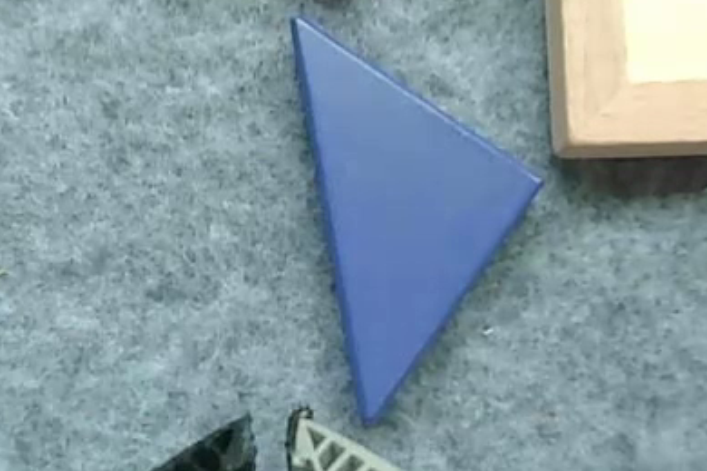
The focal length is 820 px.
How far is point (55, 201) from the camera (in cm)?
13.8
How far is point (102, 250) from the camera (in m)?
0.137
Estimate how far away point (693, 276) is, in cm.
13.2
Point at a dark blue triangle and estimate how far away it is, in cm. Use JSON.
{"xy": [399, 221], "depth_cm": 12.6}
